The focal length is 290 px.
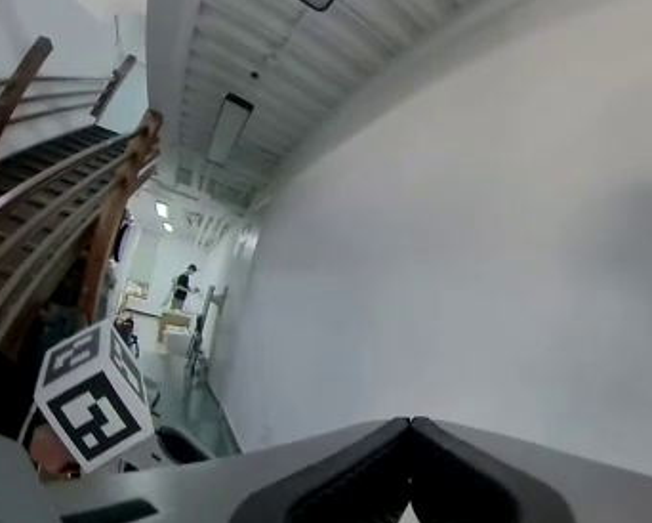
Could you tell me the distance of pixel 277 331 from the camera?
161.4 centimetres

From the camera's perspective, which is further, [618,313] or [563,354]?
[563,354]

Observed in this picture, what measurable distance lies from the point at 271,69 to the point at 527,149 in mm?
1840

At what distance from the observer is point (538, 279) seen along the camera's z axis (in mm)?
436

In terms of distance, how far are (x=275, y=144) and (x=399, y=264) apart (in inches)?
93.14

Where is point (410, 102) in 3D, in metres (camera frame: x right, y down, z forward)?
(0.312, -0.662, 1.079)

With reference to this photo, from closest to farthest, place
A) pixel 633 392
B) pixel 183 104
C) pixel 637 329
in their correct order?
pixel 633 392 → pixel 637 329 → pixel 183 104

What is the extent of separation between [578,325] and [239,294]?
2.705 metres

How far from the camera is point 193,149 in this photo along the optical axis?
10.896 ft

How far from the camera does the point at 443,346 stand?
601mm

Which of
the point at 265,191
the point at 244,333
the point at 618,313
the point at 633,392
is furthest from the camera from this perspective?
the point at 265,191

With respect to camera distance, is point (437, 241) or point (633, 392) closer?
point (633, 392)

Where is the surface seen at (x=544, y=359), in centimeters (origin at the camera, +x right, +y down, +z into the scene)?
(36.8, 17.2, 38.3)

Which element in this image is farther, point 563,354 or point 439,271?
point 439,271

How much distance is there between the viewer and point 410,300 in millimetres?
742

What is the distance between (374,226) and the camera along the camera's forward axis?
1019mm

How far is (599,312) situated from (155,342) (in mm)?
4847

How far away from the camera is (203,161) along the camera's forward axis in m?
3.395

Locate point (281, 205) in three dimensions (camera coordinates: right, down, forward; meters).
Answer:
(-0.359, -0.441, 2.347)

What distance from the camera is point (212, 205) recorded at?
417.3cm

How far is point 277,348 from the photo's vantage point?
1.539m

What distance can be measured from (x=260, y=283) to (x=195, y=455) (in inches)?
77.36

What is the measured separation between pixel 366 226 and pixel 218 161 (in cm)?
217.6
